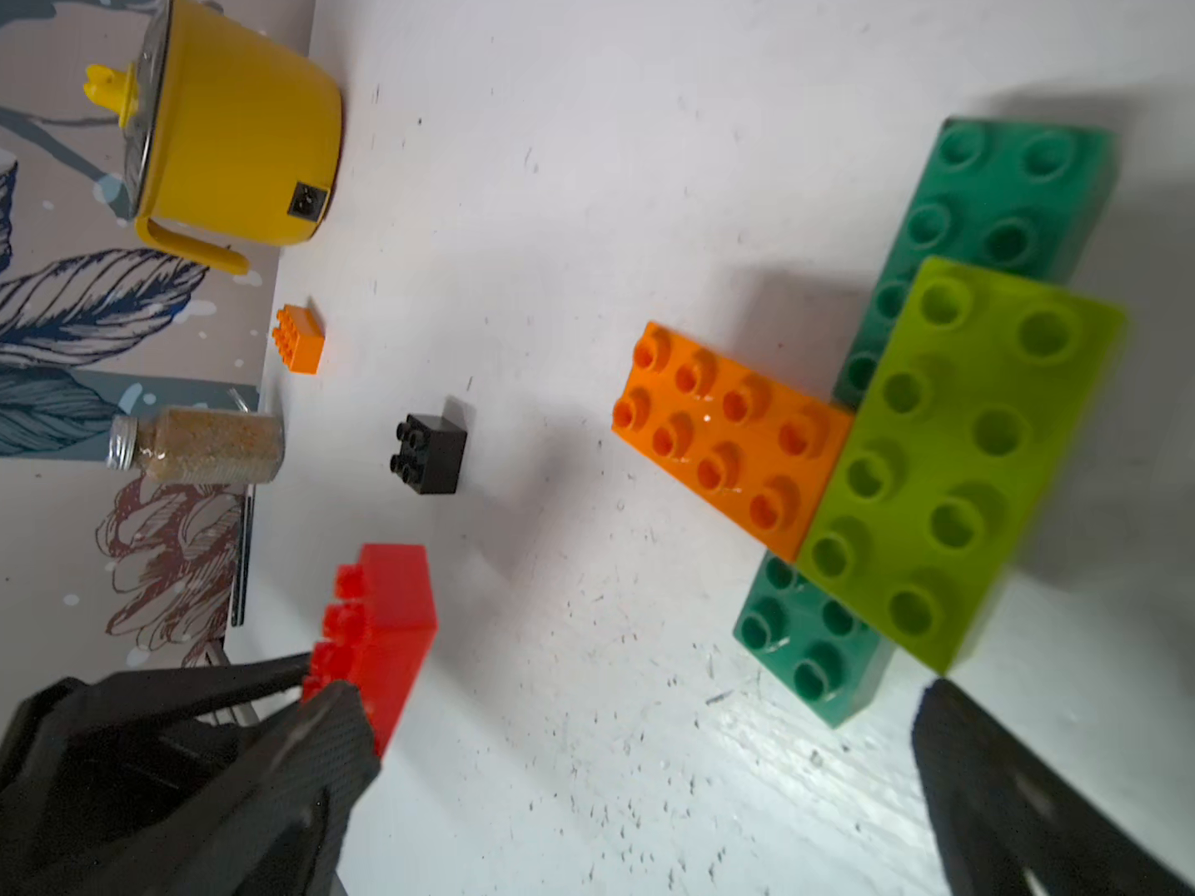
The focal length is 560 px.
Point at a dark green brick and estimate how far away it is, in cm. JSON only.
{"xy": [999, 194], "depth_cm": 11.4}
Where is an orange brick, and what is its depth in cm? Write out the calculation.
Position in the image: (733, 435)
Endpoints: (696, 493), (755, 371)
Size in pixels = sqrt((755 - 696)^2 + (493 - 371)^2) = 136 px
Real size ≈ 3.0 cm
Depth = focal length * real size / size in pixels = 560 * 3.0 / 136 = 12.4 cm
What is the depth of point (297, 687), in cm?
19.4
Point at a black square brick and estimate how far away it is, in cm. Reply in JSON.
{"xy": [429, 456], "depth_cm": 27.6}
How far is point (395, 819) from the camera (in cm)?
29.9
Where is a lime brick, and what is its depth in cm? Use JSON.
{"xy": [962, 452], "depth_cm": 9.8}
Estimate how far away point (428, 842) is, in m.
0.28
